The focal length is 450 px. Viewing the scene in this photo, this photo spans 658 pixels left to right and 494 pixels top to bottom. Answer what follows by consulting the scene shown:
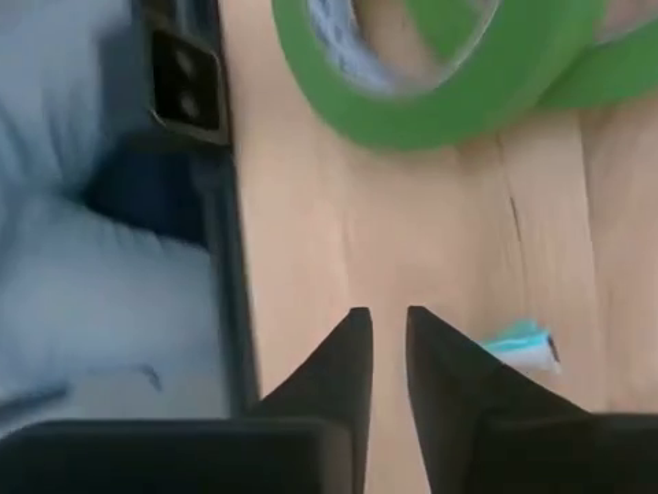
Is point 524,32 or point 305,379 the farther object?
point 524,32

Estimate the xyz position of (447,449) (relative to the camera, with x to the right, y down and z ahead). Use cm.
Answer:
(2.0, 3.4, 7.3)

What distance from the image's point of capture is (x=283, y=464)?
3.6 centimetres

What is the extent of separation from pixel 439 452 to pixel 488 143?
0.132m

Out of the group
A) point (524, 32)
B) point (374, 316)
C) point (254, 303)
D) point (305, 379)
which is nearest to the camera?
point (305, 379)

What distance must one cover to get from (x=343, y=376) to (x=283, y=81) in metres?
0.172

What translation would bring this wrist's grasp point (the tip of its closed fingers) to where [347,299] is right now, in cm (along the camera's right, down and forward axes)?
(-0.7, 0.5, 9.3)

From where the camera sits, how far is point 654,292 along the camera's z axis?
15.5 centimetres

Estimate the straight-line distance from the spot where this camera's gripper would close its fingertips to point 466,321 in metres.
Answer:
0.084

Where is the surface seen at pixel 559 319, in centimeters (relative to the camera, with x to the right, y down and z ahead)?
(8.9, 2.8, 16.7)

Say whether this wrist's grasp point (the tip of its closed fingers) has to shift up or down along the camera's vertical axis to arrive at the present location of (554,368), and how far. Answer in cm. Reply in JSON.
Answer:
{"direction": "down", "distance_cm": 2.8}

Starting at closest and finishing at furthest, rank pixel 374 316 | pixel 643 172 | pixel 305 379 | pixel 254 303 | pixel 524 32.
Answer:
1. pixel 305 379
2. pixel 524 32
3. pixel 643 172
4. pixel 374 316
5. pixel 254 303

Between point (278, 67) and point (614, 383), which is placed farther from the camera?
point (278, 67)

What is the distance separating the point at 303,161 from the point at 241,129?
0.122 ft

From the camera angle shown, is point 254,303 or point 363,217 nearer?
point 363,217

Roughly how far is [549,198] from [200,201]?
16.2 cm

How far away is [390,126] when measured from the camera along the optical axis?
15.4 centimetres

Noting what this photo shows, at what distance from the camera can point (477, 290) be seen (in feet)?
0.587

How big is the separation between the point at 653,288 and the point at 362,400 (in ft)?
0.466

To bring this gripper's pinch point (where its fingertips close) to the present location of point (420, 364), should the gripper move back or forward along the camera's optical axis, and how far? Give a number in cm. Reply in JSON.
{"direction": "back", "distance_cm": 2.2}

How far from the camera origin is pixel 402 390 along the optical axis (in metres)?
0.193

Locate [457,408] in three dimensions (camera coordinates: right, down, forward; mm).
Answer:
(20, 25, 68)

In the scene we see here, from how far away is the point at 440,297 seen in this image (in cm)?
18.5

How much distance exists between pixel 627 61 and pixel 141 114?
168 mm

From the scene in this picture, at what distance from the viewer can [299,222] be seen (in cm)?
20.9

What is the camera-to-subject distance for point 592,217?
6.36 inches

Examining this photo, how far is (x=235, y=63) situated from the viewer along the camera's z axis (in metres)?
0.218
